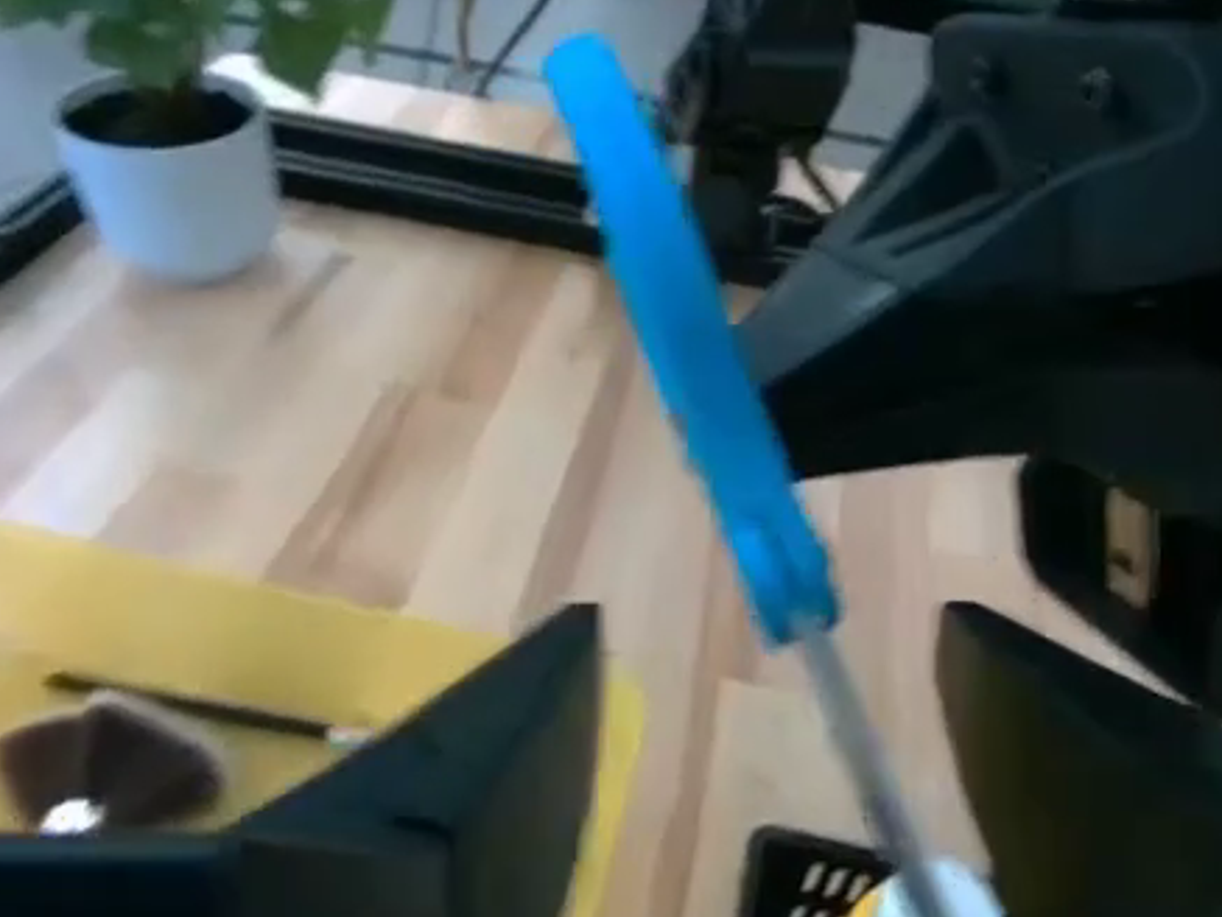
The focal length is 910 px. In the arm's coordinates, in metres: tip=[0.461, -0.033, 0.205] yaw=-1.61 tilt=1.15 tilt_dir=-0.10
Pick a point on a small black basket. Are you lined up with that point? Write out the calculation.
Small black basket: at (809, 873)
Going straight down, the gripper lands at: (779, 636)
Gap right in the picture: about 0.044 m
Gap up in the picture: about 0.043 m (as if seen from straight overhead; perspective puts the point's pixel below the landing spot)
Picture right, in the arm's axes = (cos(yaw), sin(yaw)) = (cos(-1.61), sin(-1.61)) = (-0.039, -0.999)
Picture up, in the arm's axes = (-sin(yaw), cos(yaw)) = (0.999, -0.039)
Move = gap right * picture right + gap up * picture up = 0.044 * (-0.039, -0.999) + 0.043 * (0.999, -0.039) = (0.041, -0.046) m
New position = tip + move = (0.461, -0.033) + (0.041, -0.046) = (0.502, -0.079) m
Length of the move = sqrt(0.041^2 + (-0.046)^2) = 0.062 m
Lined up (within 0.02 m)? 0.062 >= 0.02, so no
